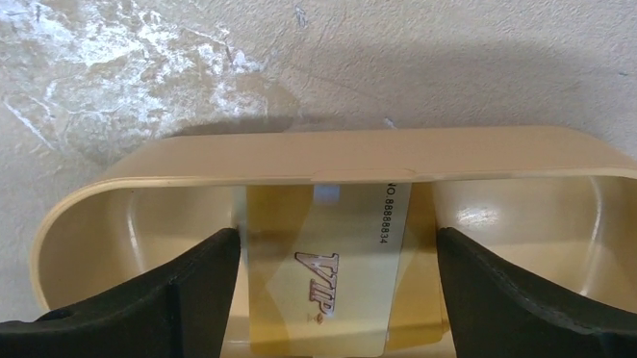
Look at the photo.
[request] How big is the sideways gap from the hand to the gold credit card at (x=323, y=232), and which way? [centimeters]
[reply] 0.4 centimeters to the left
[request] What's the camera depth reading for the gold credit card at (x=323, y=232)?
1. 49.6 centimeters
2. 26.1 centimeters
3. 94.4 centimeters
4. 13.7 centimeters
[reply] 4.
